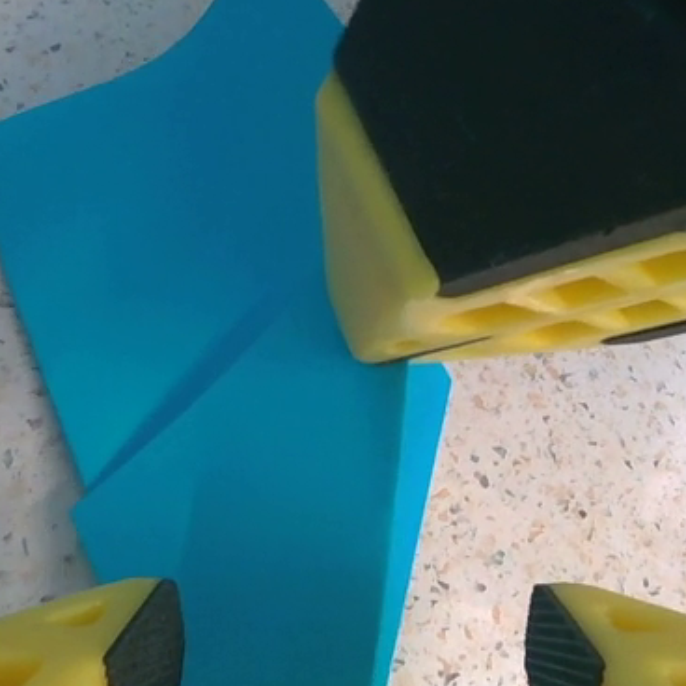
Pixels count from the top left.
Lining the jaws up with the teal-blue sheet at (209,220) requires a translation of 3.8 cm left and 1.9 cm up.
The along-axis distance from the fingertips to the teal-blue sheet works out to 11.1 cm.
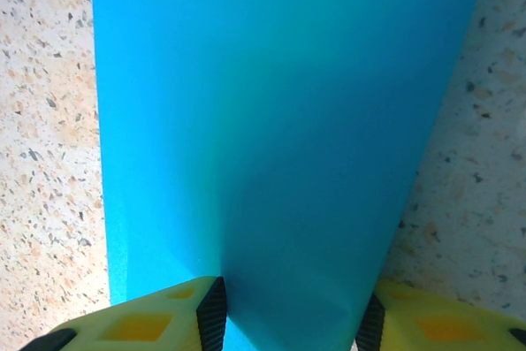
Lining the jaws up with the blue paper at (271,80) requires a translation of 0.4 cm left and 5.4 cm up.
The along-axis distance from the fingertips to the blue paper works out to 1.2 cm.
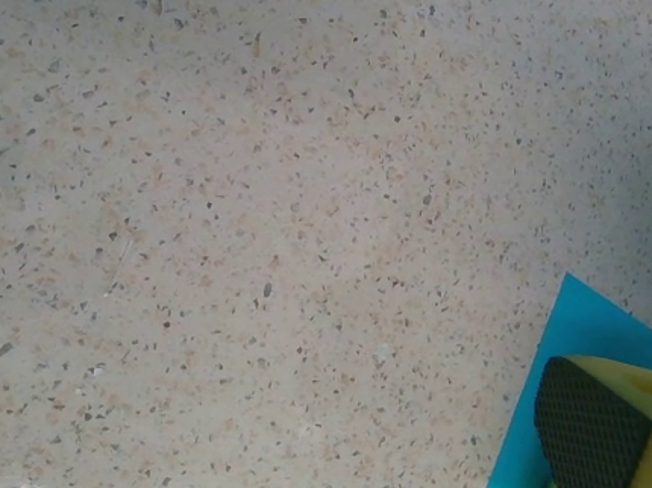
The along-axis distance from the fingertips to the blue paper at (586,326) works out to 17.1 cm.
